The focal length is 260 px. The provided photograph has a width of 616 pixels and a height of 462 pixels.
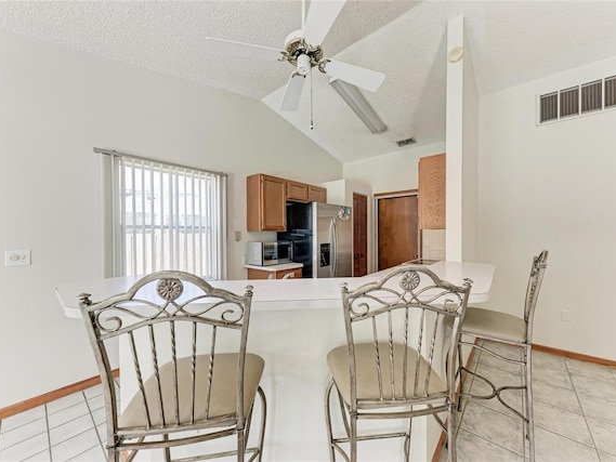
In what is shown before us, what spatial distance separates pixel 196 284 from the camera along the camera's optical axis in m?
0.76

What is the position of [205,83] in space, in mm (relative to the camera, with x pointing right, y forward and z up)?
(-1155, 3023, 1667)

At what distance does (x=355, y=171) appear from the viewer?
493cm

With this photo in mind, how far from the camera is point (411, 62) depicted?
263cm

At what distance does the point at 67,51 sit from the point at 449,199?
11.1 feet

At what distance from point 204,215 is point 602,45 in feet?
13.6

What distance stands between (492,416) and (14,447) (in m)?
3.06

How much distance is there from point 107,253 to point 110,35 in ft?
5.98

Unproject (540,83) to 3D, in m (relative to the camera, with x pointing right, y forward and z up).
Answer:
(2.45, 2.65, 1.55)

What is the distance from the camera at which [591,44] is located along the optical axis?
2.21m

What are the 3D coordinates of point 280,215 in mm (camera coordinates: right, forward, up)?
(-355, 3565, 204)

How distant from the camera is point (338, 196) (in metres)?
4.23

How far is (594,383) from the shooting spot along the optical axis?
2.08 metres

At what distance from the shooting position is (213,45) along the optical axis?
5.43ft

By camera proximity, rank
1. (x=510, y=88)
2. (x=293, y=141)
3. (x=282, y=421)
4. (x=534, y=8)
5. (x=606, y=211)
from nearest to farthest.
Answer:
(x=282, y=421)
(x=534, y=8)
(x=606, y=211)
(x=510, y=88)
(x=293, y=141)

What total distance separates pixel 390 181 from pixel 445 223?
87.8 inches

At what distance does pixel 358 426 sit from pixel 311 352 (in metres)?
0.46

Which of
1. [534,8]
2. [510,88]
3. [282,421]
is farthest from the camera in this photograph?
[510,88]

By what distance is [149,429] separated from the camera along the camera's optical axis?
84cm

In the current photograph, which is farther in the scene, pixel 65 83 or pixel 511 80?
pixel 511 80

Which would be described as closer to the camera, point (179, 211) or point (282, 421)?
point (282, 421)

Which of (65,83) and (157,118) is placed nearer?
(65,83)

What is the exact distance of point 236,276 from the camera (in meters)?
3.35
